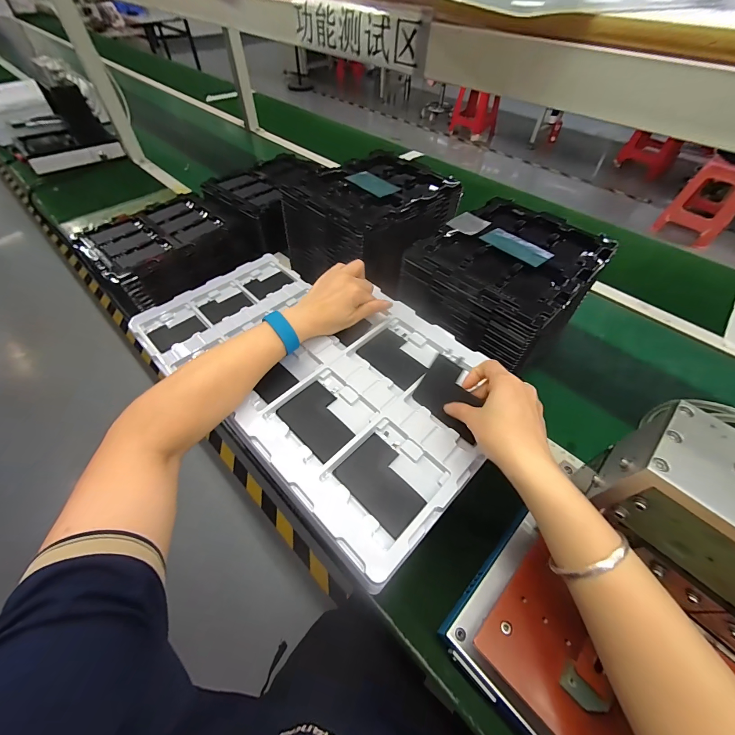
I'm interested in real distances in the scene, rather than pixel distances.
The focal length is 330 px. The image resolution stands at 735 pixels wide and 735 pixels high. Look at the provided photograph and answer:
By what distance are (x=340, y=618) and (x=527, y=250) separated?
2.136ft

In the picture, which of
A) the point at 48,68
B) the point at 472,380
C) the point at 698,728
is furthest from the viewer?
the point at 48,68

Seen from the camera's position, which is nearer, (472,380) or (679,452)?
(679,452)

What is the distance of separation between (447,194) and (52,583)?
0.695m

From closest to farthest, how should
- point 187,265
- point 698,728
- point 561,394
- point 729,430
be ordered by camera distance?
point 698,728, point 729,430, point 561,394, point 187,265

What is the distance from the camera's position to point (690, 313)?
2.251ft

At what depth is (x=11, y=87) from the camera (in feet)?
4.155

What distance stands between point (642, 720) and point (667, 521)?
0.394 feet

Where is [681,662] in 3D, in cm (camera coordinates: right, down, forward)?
(18.4, 17.3, 19.1)

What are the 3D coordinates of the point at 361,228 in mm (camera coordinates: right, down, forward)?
(-10, -214, 502)

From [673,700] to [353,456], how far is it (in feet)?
0.883

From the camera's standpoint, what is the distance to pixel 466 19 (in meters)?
0.282

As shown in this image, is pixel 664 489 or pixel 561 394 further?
pixel 561 394

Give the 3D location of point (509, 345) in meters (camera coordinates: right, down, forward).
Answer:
(0.186, -0.029, 0.427)

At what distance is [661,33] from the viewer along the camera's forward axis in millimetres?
223

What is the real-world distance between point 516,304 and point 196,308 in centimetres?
57.6

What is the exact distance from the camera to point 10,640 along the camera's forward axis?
0.177 meters

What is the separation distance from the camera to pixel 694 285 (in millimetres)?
736

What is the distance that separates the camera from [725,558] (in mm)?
221

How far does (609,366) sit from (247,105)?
4.684ft

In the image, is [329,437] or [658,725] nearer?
[658,725]

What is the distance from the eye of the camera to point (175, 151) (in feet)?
5.401

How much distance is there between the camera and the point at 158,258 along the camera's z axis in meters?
0.637
